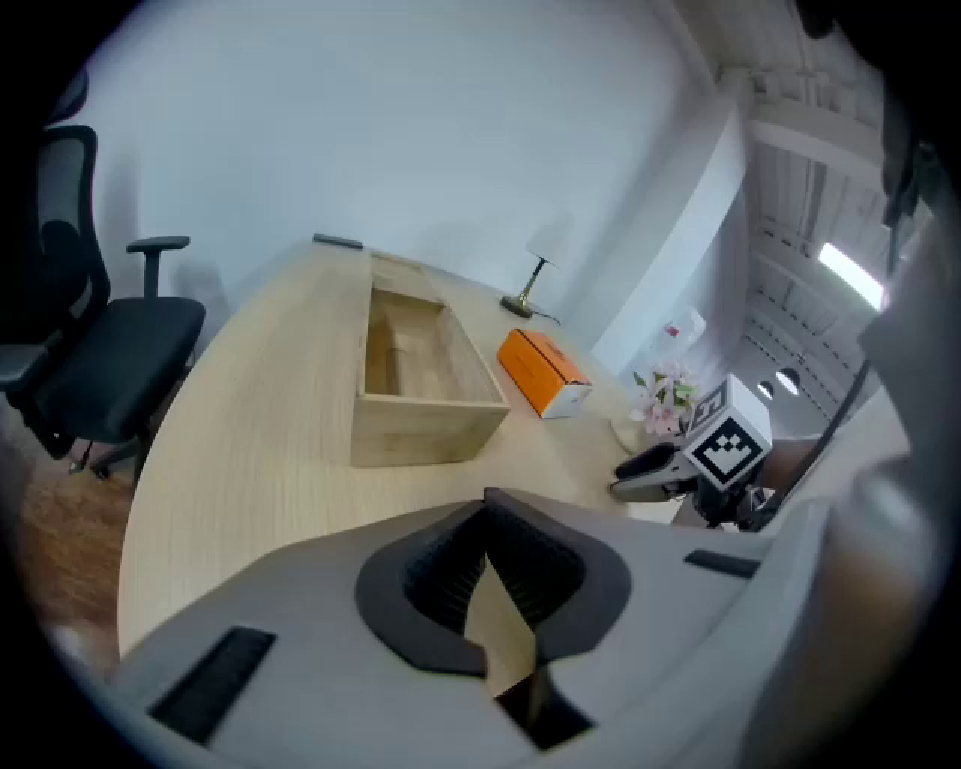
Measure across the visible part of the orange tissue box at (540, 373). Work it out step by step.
Physical size ≈ 17.2 cm
Edges: (507, 337), (575, 411)
Size in pixels = √((575 − 507)² + (411 − 337)²) = 100 px
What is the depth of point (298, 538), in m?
0.10
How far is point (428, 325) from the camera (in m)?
0.34
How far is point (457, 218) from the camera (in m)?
0.72
